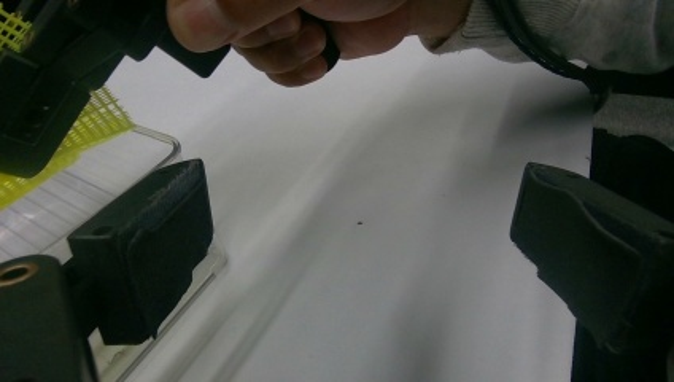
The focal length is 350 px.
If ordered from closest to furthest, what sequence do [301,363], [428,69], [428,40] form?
[301,363] < [428,40] < [428,69]

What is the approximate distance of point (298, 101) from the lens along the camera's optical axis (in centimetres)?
31.3

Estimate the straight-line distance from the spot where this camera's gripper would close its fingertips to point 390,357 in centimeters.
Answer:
8.1

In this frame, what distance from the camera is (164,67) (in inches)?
15.35

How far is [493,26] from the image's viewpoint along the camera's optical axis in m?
0.182

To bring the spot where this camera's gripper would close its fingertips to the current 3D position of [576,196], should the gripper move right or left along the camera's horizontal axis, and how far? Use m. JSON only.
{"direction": "right", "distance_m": 0.040}

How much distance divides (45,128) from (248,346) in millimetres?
116

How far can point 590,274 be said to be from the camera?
0.068 m

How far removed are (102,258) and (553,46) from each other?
23.1 cm

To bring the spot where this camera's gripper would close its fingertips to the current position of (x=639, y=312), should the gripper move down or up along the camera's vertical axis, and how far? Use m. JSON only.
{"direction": "down", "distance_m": 0.019}

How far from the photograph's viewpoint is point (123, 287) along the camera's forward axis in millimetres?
62

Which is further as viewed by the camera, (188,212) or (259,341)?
(259,341)

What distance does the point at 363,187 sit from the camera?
0.227 meters

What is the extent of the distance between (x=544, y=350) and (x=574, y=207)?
0.106 m

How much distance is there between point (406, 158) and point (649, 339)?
0.190 meters

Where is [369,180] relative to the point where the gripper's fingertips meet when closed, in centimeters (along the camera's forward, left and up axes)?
(11.9, -1.2, 0.9)

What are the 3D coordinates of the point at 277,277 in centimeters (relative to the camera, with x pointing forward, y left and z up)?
(18.2, 3.2, -4.6)

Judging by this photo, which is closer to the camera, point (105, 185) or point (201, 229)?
point (201, 229)

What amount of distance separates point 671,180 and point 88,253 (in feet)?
0.950

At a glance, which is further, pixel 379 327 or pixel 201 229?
pixel 379 327

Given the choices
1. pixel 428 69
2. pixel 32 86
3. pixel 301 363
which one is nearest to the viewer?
pixel 32 86

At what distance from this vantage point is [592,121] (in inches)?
10.19

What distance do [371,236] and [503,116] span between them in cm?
15.9

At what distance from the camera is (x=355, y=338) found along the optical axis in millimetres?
156

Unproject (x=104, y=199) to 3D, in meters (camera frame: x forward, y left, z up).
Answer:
(0.235, 0.160, -0.006)

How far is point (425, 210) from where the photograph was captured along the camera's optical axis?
0.208 m

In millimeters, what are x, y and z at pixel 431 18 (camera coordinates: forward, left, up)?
(172, -47, 87)
